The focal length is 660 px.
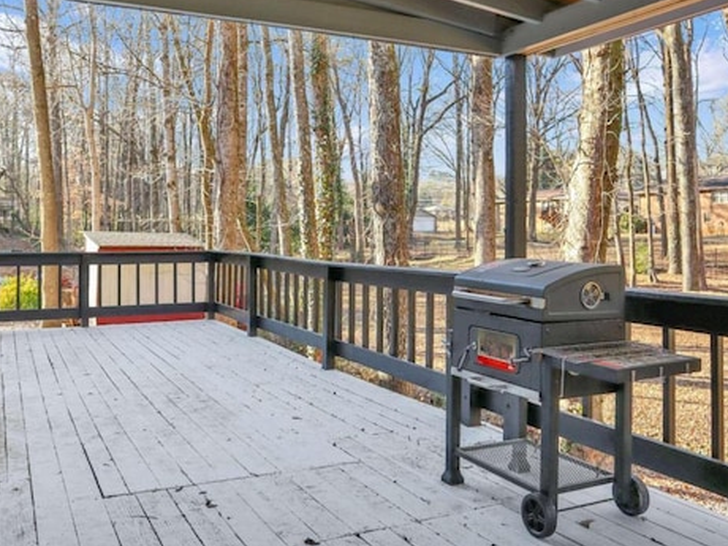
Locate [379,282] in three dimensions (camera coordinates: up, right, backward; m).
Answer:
(-0.07, 0.11, -4.93)

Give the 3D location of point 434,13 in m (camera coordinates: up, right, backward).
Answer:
(1.36, 0.37, -3.47)

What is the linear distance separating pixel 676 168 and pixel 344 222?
34.4ft

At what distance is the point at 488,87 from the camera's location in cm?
1092

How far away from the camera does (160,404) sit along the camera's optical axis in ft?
14.8

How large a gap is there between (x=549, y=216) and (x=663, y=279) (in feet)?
16.4

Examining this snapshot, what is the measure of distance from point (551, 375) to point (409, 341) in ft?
7.27

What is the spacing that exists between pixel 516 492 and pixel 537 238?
53.8 feet

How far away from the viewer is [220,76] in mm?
9755

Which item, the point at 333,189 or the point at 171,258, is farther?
the point at 333,189

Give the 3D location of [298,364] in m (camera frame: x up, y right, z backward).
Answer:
(-0.80, -0.58, -5.82)

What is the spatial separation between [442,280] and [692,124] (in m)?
10.8

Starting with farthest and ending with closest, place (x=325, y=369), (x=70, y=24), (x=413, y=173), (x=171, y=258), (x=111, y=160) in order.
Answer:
(x=111, y=160) > (x=413, y=173) > (x=70, y=24) > (x=171, y=258) > (x=325, y=369)

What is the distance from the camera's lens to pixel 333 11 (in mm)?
3294

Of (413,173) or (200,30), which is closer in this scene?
(200,30)

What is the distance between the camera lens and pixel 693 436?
29.3 ft

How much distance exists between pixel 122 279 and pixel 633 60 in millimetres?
11244

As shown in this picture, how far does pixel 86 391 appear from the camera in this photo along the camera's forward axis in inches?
190

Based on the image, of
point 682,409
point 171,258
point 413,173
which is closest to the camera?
point 171,258

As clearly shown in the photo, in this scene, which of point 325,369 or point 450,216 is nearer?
point 325,369

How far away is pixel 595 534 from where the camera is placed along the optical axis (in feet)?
8.56

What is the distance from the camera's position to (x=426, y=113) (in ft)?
61.6

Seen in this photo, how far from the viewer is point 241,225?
34.0 ft
